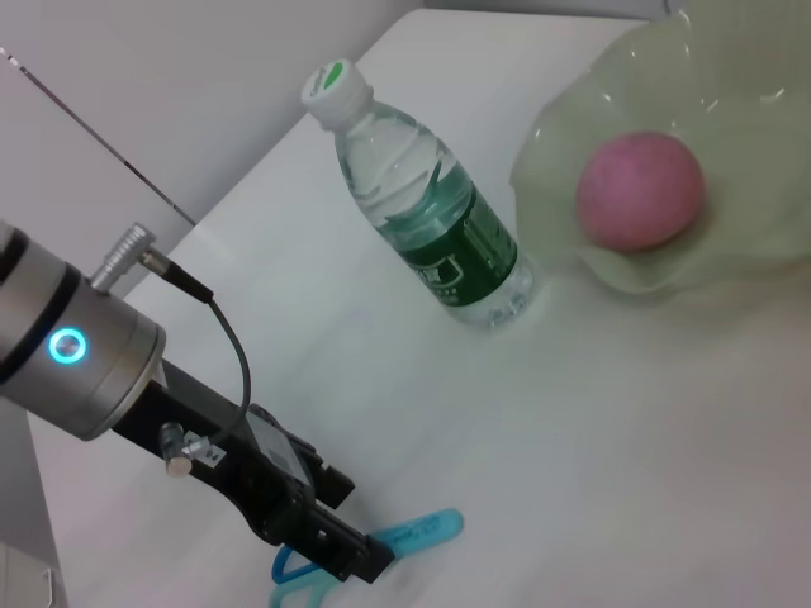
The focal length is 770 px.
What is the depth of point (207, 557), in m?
0.482
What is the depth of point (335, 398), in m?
0.508
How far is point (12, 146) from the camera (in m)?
0.740
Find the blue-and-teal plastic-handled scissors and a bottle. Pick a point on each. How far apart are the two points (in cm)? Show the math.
Blue-and-teal plastic-handled scissors: at (412, 537), depth: about 39.0 cm
Bottle: at (415, 193), depth: about 39.5 cm
Offset across the image: about 17.6 cm
Depth offset = 39.5 - 39.0 = 0.5 cm
Total distance = sqrt(offset across the image^2 + depth offset^2) = sqrt(17.6^2 + 0.5^2) = 17.6 cm
